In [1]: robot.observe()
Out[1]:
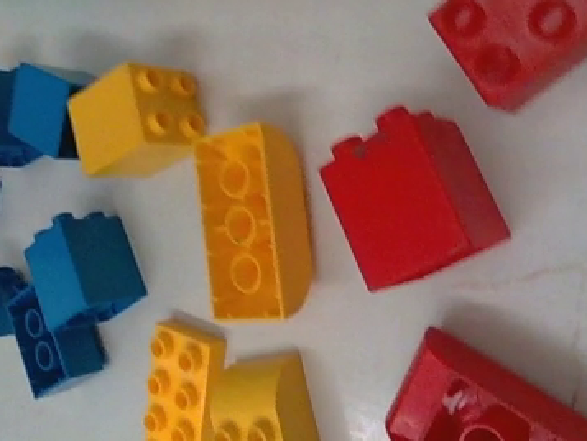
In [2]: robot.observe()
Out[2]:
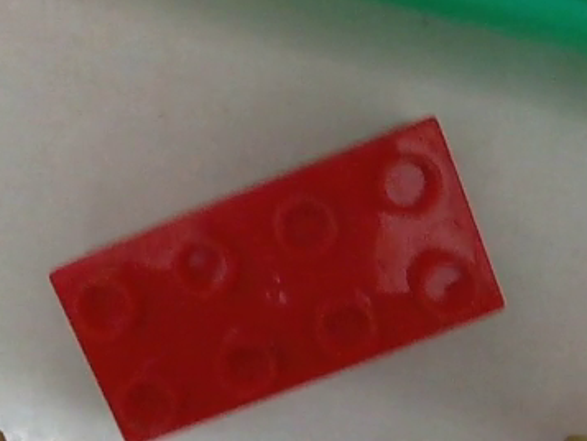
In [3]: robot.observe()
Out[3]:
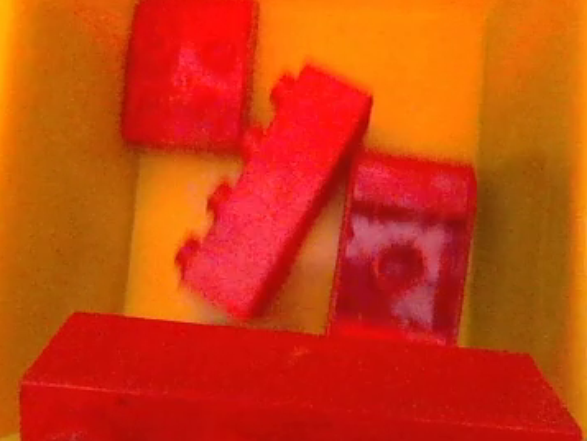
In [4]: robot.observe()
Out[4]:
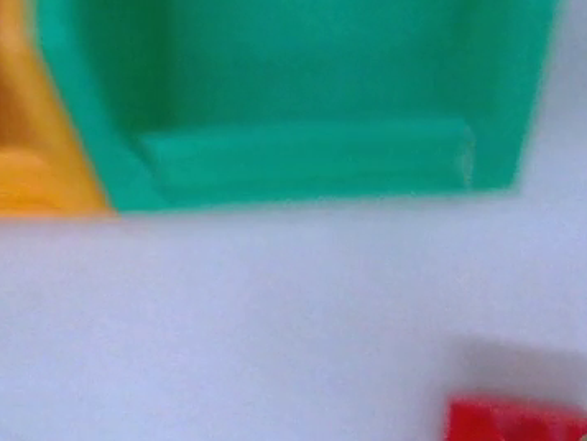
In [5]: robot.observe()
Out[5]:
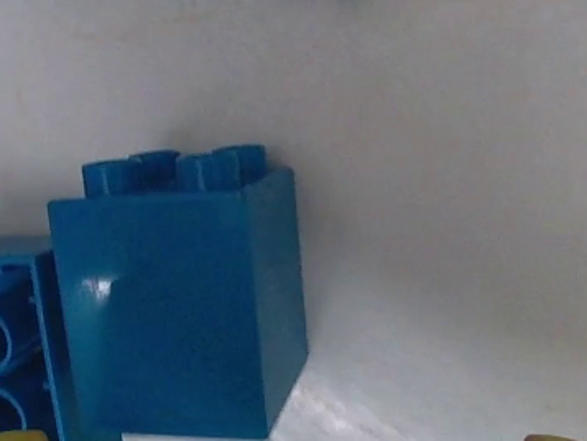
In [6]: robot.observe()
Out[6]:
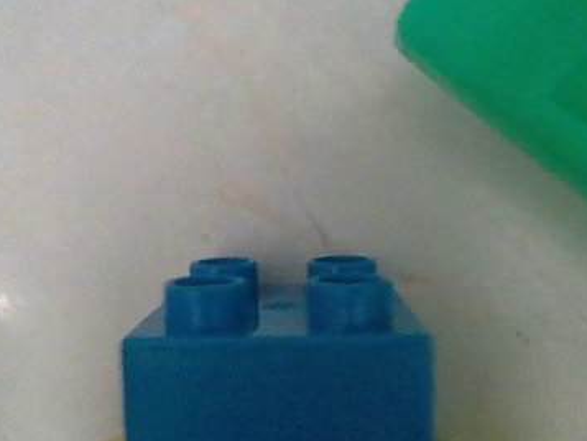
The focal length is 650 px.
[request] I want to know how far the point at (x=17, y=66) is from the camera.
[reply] About 0.100 m
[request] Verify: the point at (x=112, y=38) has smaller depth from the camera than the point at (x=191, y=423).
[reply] No
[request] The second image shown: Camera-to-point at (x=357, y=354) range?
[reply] About 0.099 m
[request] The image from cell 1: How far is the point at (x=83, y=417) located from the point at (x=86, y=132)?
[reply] About 0.146 m
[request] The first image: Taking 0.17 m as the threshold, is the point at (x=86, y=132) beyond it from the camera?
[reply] Yes
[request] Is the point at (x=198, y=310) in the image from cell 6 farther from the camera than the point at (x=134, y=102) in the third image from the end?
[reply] No
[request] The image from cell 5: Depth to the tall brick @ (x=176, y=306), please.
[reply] About 0.095 m
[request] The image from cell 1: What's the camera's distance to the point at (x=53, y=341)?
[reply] About 0.288 m
